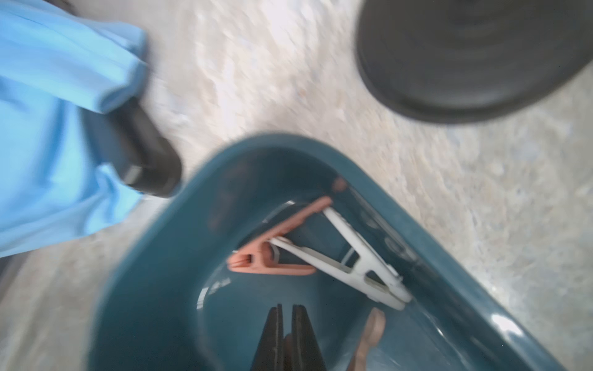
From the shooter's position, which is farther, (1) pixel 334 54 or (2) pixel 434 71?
(1) pixel 334 54

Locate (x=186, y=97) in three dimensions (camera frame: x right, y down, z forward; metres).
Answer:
(-0.095, -0.086, 0.195)

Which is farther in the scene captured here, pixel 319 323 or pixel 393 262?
pixel 319 323

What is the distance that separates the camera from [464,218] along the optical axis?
0.349 ft

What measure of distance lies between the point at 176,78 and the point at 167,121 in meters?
0.04

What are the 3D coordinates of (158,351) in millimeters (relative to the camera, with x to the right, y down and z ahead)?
(-79, 88, 127)

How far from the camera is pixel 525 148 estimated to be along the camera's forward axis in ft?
0.33

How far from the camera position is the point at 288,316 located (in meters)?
0.13

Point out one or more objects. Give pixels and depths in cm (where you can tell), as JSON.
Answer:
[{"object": "salmon peg", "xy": [262, 257], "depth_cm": 13.1}, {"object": "dull pink plastic clothespin", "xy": [288, 347]}, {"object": "deep teal plastic tray", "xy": [161, 257], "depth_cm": 11.4}]

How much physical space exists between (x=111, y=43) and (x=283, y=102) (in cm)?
16.3

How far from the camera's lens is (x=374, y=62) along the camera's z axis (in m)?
0.12

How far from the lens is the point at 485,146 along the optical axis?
0.11 meters

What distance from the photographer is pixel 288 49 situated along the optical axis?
0.517 feet

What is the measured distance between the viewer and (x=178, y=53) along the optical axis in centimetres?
20.6

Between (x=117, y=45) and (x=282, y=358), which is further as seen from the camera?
(x=117, y=45)

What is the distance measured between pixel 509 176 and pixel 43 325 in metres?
0.45

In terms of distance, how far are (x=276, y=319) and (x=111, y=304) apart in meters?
0.09

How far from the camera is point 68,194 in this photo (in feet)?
0.62
